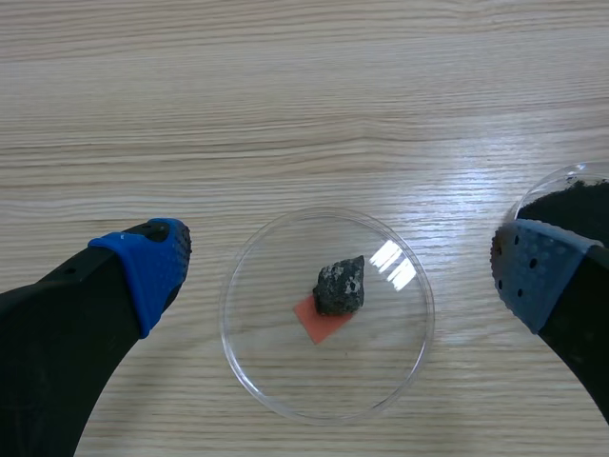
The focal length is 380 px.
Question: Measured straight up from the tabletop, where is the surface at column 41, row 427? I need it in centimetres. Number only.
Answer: 10.0

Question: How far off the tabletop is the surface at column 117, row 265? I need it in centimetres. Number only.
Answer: 9.0

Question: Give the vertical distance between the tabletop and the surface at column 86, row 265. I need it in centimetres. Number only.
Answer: 9.6

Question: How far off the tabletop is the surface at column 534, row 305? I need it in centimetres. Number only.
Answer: 7.3

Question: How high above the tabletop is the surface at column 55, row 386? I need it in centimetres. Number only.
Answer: 9.9

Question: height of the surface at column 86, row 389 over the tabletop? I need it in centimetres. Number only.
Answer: 9.0

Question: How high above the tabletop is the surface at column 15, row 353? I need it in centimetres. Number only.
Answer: 10.9

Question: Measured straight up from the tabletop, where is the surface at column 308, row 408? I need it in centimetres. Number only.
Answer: 0.0

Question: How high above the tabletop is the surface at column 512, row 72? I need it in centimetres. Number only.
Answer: 0.0

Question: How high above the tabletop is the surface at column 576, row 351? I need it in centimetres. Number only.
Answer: 7.9

